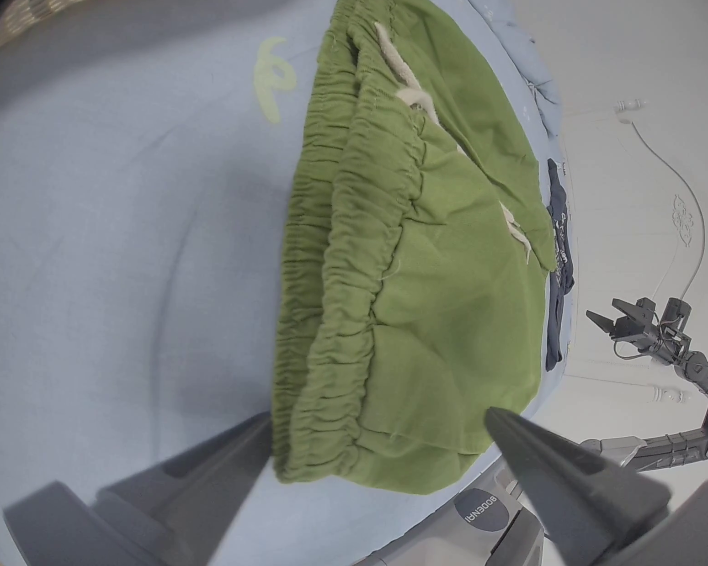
**Question:** From the camera, how far is pixel column 201, row 201?
**Answer:** roughly 7.7 centimetres

**Question:** which is deeper pixel column 285, row 281 or pixel column 574, row 356
**Answer:** pixel column 574, row 356

**Question:** How far is pixel column 193, row 254 from where the picture was taken?
**Answer:** roughly 7.6 centimetres

**Question:** Distance from pixel column 201, row 201 to pixel column 285, row 281?
**Answer:** roughly 4.3 centimetres

**Question:** distance from camera to pixel column 333, row 145?
**Answer:** roughly 9.1 centimetres

